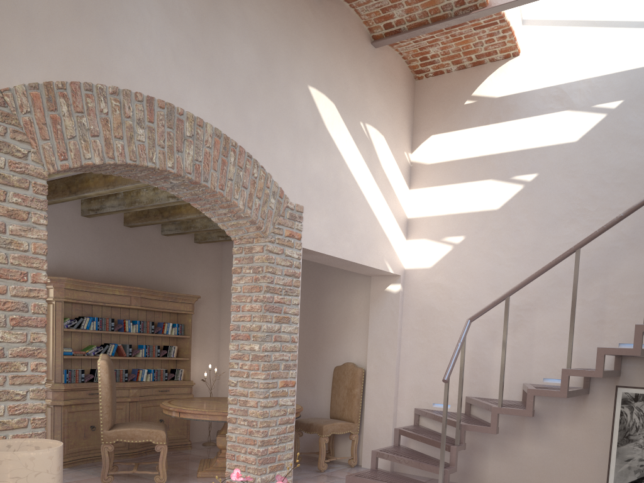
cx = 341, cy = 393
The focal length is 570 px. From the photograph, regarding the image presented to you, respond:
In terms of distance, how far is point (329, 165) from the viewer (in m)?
5.11

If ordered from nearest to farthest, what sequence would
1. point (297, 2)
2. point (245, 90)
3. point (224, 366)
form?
point (245, 90)
point (297, 2)
point (224, 366)

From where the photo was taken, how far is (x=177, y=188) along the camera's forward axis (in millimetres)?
4068

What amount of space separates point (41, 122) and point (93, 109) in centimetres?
34

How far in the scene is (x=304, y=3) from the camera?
465cm

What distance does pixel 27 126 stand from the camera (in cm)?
293

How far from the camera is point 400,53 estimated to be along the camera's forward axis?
5.90 metres

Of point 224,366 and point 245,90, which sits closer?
point 245,90

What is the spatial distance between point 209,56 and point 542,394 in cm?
356

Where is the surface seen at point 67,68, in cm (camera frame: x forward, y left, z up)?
(309, 148, 176)

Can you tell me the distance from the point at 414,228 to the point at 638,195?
2.24 meters

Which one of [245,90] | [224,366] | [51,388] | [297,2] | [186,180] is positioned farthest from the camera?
[224,366]

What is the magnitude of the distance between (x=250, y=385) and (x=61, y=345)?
8.22 ft

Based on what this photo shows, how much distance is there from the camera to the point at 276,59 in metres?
4.43

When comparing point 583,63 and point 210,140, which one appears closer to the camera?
point 210,140

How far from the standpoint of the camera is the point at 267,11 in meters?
4.31

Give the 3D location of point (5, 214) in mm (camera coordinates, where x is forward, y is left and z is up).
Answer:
(2882, 1695, 908)

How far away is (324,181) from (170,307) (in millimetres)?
2893

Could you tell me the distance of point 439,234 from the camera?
619 centimetres

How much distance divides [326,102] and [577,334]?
3135 millimetres

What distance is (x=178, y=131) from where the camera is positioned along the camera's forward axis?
3.71m

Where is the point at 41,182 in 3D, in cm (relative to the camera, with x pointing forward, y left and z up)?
(302, 159, 112)

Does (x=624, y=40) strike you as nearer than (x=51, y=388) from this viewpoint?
Yes
